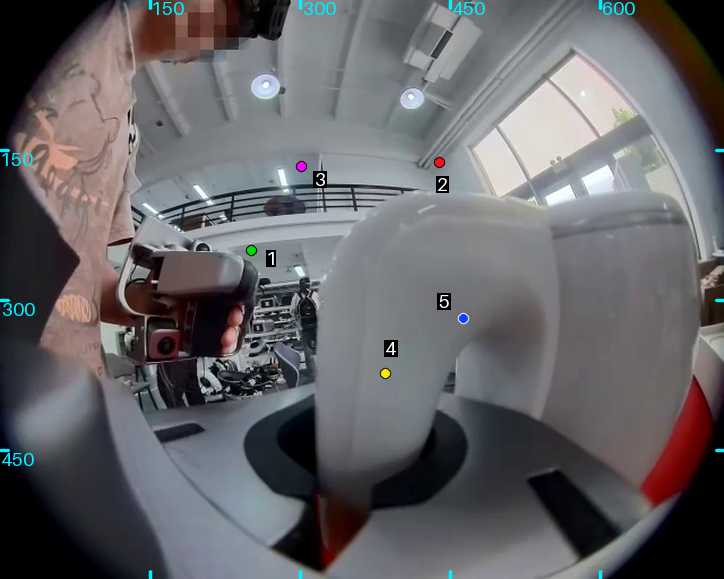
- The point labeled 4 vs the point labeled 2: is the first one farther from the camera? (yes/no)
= No
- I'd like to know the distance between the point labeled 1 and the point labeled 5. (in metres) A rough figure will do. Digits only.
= 3.4
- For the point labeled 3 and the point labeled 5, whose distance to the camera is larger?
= point labeled 3
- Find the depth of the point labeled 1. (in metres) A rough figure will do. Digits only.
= 2.7
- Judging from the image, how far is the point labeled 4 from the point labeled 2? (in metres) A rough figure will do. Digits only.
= 4.8
